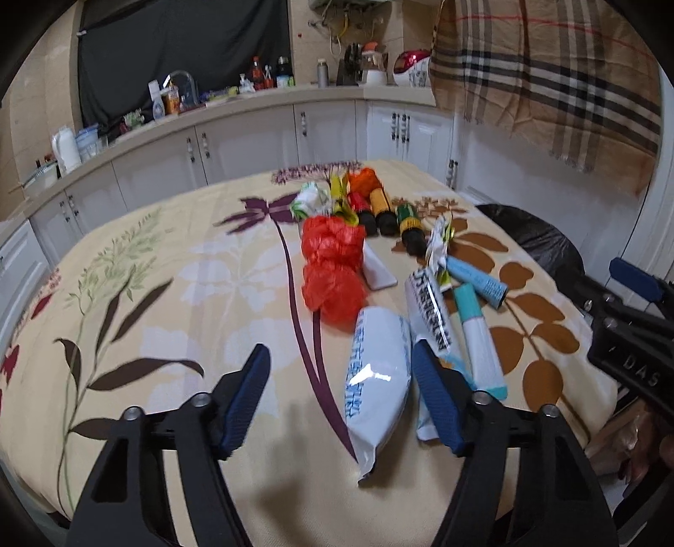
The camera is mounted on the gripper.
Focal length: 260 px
Input: what is distance of the white pouch near (376, 374) to the camera
Answer in cm. Tell me briefly.
Output: I'd estimate 12.3 centimeters.
Input: Is there a floral tablecloth in view? Write 1 for yes and 0 for no.
Output: 1
Input: Is the spot at (364, 80) farther from the camera than the blue tube near (476, 279), or is it the other way around? Tell me briefly.
Output: My answer is the spot at (364, 80).
Input: Where in the image can you see a printed white packet?
Output: (429, 311)
